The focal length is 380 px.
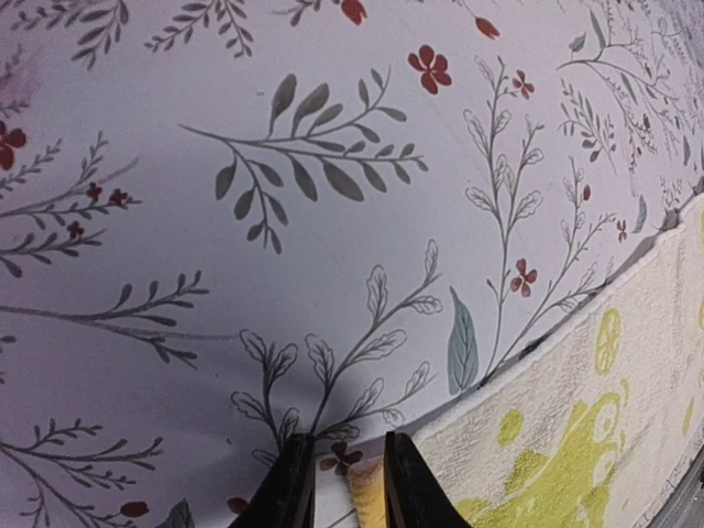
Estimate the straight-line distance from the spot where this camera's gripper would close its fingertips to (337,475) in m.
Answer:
0.015

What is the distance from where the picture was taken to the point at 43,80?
0.067 metres

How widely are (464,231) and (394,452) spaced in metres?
0.069

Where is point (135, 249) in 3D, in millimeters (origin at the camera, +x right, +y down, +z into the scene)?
(-50, -2, 79)

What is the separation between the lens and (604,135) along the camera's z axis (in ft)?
0.490

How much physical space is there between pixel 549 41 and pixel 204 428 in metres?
0.199

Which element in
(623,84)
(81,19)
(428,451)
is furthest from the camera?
(623,84)

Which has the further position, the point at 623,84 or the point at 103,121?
the point at 623,84

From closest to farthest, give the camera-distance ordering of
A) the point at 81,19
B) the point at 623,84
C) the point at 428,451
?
the point at 81,19
the point at 428,451
the point at 623,84

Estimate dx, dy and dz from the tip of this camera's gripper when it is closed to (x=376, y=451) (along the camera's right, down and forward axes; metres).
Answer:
(0.008, 0.007, 0.010)

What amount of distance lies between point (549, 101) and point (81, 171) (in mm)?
166

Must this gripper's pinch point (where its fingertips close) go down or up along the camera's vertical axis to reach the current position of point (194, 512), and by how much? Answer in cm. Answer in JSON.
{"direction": "down", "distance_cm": 2.0}

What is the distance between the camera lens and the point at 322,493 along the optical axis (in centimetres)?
9.8

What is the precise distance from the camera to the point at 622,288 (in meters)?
0.155

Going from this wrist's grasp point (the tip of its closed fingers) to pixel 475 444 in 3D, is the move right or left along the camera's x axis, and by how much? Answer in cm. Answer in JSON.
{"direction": "right", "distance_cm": 4.5}

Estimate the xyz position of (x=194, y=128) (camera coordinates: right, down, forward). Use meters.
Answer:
(-0.038, -0.032, 0.084)

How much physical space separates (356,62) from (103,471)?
0.135m

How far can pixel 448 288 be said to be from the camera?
4.41 inches

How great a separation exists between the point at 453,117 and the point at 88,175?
107 millimetres

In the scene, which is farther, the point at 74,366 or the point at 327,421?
the point at 327,421

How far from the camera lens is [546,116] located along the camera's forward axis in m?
0.131

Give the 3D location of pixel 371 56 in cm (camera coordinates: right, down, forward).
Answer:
(0.7, -6.0, 10.1)

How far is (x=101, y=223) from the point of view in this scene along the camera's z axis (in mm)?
76

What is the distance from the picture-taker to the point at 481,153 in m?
0.117

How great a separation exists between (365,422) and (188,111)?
0.321 ft

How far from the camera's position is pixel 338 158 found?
9.8 centimetres
